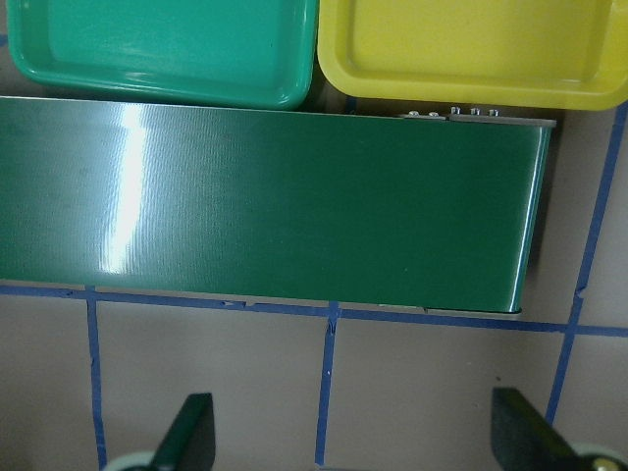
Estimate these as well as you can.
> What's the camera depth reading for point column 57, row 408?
50.1 cm.
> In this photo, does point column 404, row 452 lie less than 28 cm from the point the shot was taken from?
No.
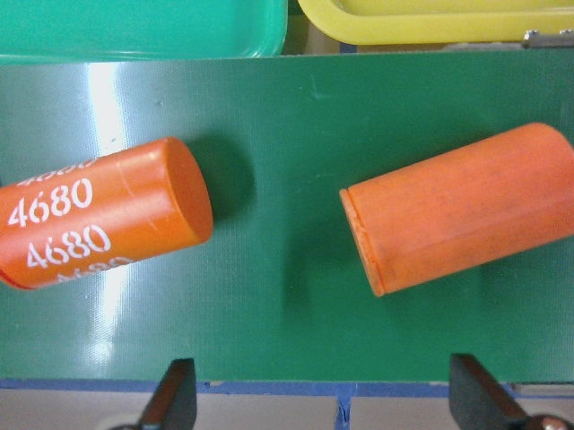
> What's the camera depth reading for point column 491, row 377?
12.5 cm.
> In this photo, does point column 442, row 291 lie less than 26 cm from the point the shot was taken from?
Yes.
